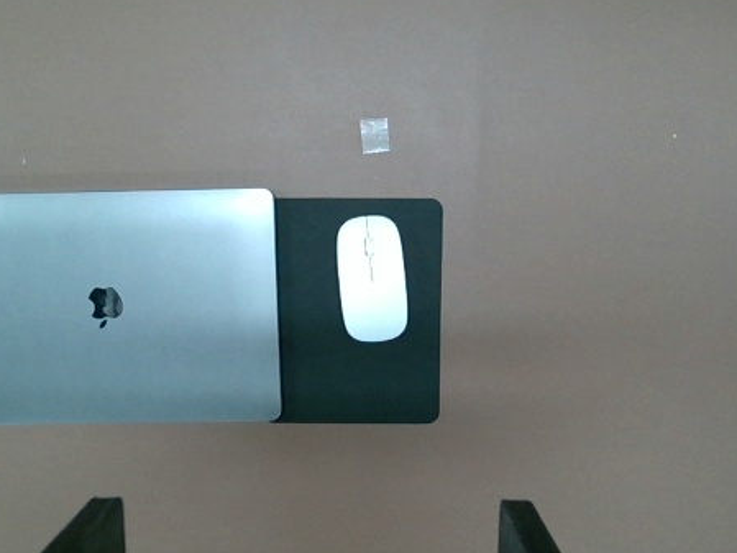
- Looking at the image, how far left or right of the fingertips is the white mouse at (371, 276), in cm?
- 3 cm right
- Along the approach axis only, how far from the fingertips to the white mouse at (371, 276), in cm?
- 41 cm
